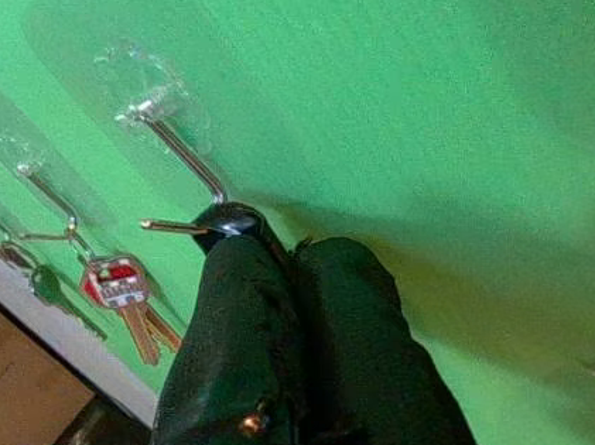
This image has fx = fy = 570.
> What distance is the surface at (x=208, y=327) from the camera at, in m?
About 0.07 metres.
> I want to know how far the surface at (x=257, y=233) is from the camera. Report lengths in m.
0.10 metres, roughly.
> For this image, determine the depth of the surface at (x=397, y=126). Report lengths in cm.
Roughly 7 centimetres from the viewpoint.
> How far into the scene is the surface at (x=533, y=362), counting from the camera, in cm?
It's roughly 10 centimetres from the lens.
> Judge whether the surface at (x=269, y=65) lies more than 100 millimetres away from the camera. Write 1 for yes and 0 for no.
0
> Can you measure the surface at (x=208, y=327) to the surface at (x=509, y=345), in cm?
Around 5 centimetres, point to point.
